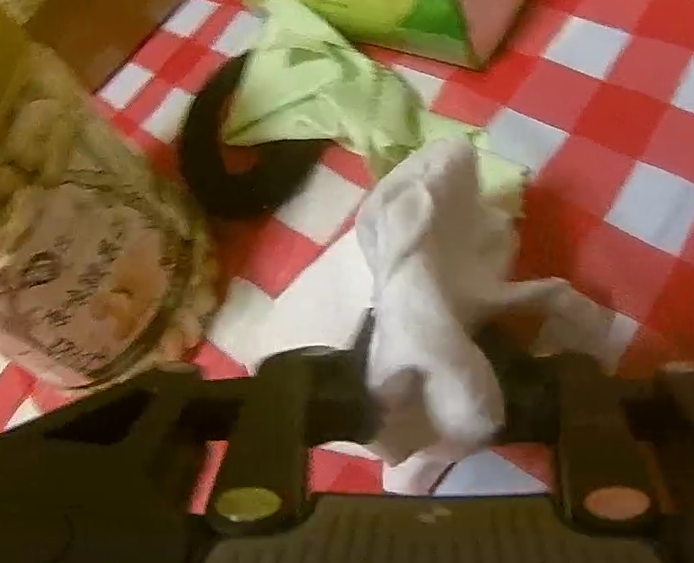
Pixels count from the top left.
[request] How far away does the point at column 198, row 195 sit from the point where this was shot (centimetres)? Number only.
[reply] 25
[request] I want to know how far the point at column 336, row 516 is from the point at column 39, row 217. (in centimetres) Number only.
[reply] 14
[request] Depth of the point at column 52, row 499 from the viewer (centimetres)? Number only.
[reply] 6
[request] How far is the point at column 437, row 331 located from the point at column 587, row 424 (centimetres)? Number only.
[reply] 3
[request] How much distance separates the camera from the point at column 437, row 331 (centimetres)? Number only.
[reply] 11
[request] Guess how far the point at column 587, row 424 is from the lens. (in centimetres) Number only.
[reply] 8
[request] Which is the far one, the point at column 107, row 127 or the point at column 336, row 516?
[reply] point at column 107, row 127
[request] How far back from the lens is the point at column 39, row 217 (centimetres)? Number only.
[reply] 17
